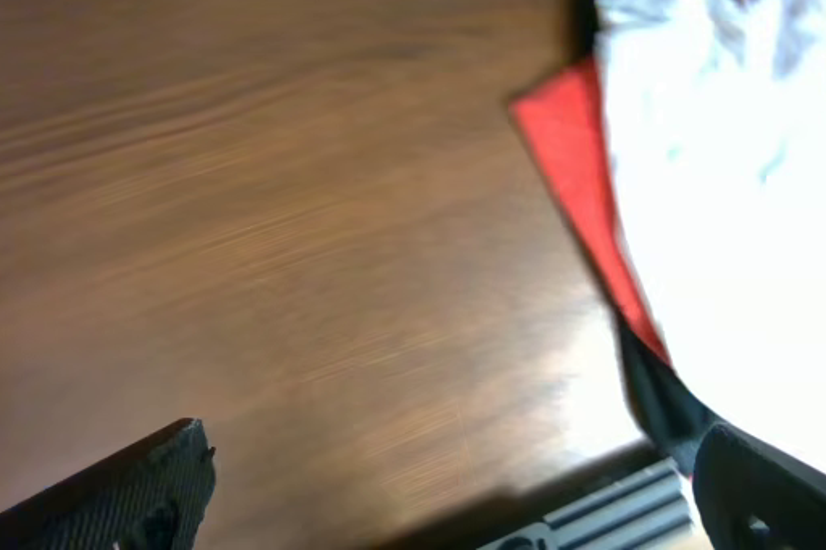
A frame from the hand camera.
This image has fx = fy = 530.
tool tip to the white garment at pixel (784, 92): 36.9 centimeters
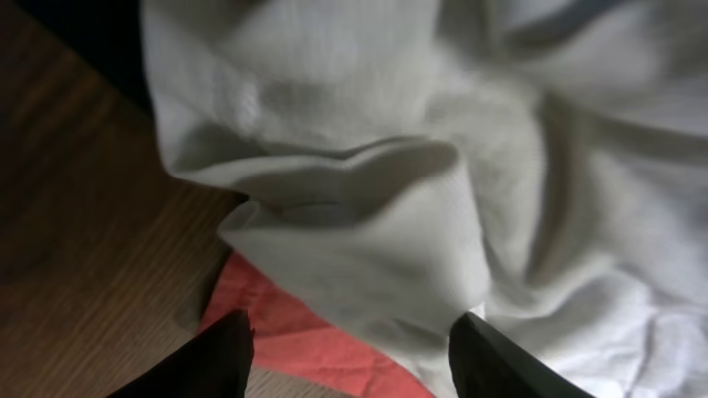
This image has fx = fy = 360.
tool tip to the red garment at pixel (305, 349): 4.4 centimeters
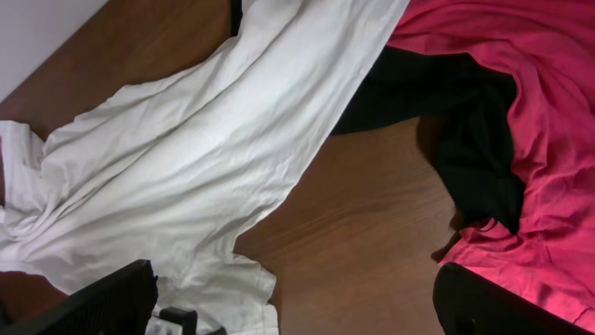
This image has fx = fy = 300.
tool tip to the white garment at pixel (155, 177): 38.7 centimeters
